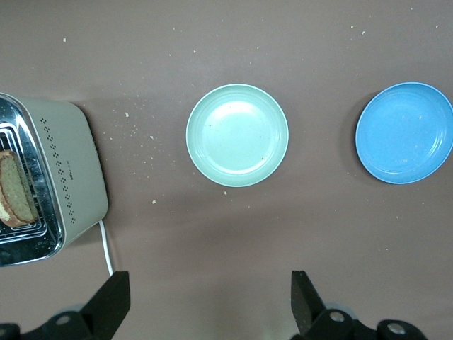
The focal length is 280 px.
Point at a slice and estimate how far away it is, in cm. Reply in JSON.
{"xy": [18, 209], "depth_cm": 36.5}
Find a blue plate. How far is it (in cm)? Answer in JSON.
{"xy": [405, 127], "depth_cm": 54.6}
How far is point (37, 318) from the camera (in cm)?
61.7
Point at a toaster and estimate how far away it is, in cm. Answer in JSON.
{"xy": [47, 132], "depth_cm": 40.1}
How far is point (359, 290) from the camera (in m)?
0.612
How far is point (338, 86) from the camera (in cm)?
53.6
